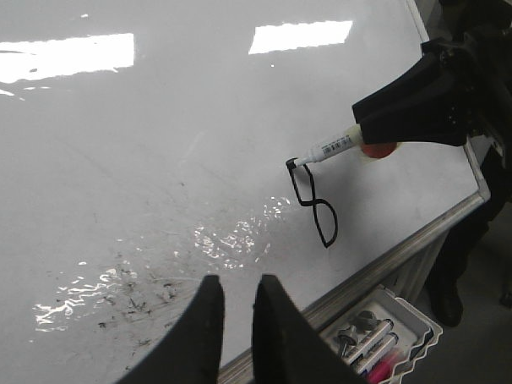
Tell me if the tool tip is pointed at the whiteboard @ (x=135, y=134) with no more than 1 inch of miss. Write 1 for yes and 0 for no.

0

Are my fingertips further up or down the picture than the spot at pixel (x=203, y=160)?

down

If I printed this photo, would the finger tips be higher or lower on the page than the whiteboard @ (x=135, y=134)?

lower

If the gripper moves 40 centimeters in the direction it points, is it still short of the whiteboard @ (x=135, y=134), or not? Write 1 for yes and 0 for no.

0

